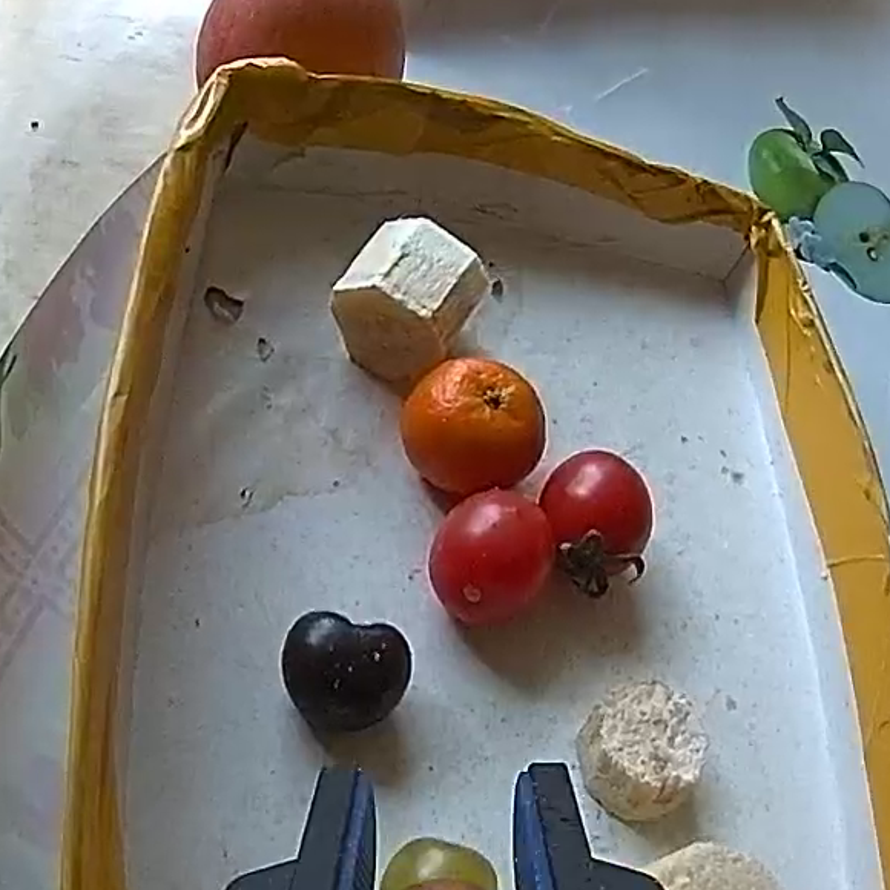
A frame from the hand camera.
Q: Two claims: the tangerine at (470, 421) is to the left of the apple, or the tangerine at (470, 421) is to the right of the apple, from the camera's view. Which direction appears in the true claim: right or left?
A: right
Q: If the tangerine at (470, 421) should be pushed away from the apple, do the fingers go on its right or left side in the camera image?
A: left
